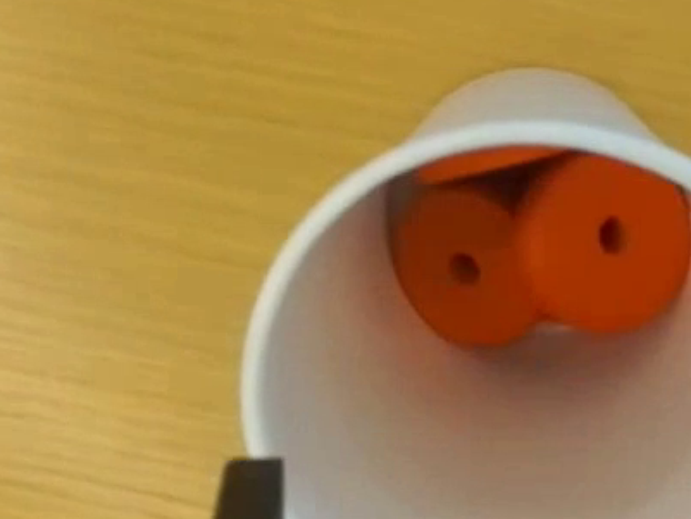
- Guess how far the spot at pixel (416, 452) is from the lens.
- 0.230 meters
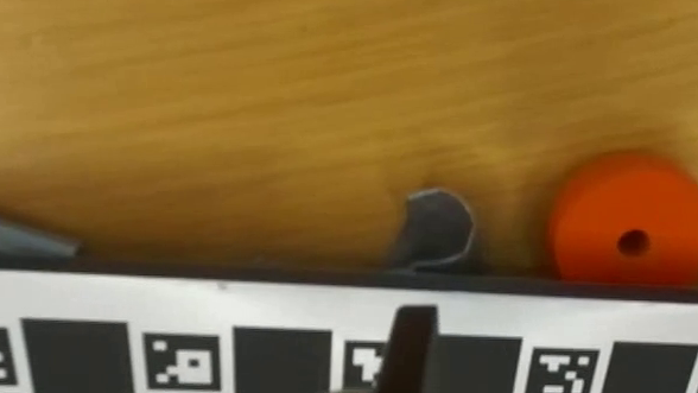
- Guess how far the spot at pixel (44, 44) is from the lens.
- 0.181 meters
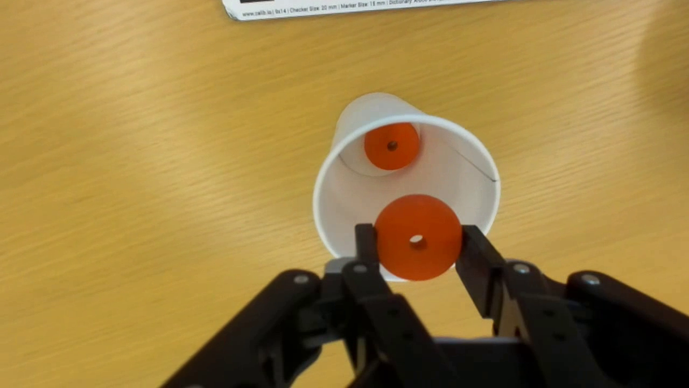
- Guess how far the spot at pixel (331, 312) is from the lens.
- 0.117 meters
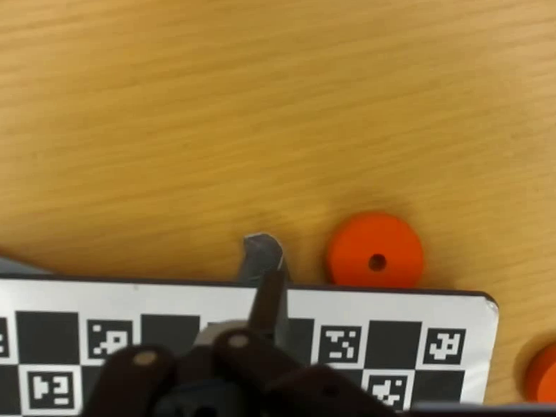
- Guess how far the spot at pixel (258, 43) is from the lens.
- 0.188 meters
